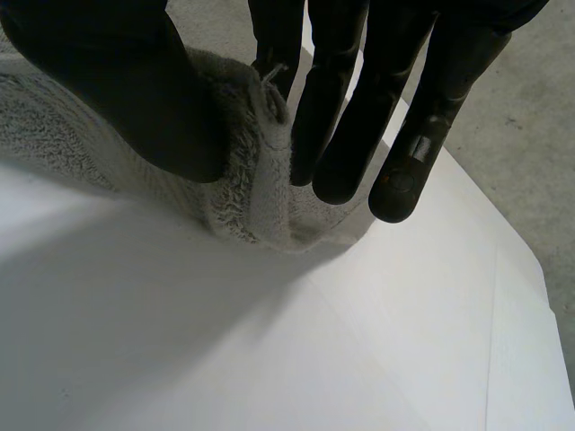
Input: Is it more than 280 millimetres from the camera to the spot at pixel (75, 366)?
Output: no
Input: Is it more than 300 millimetres from the camera to the spot at pixel (501, 87)?
Output: yes
Input: Is it more than 80 millimetres from the camera to the spot at pixel (29, 409)?
Output: yes
Input: Is it more than 950 millimetres from the camera to the spot at pixel (535, 41)?
Output: no
Input: Is it more than 600 millimetres from the camera to the spot at pixel (529, 386)?
Output: no
Input: Is it more than 290 millimetres from the camera to the spot at pixel (529, 245)?
Output: yes
Input: From the spot at pixel (168, 330), how far is the spot at pixel (529, 245)? A rough figure will do. Write numbers in words.
Output: seven hundred two millimetres
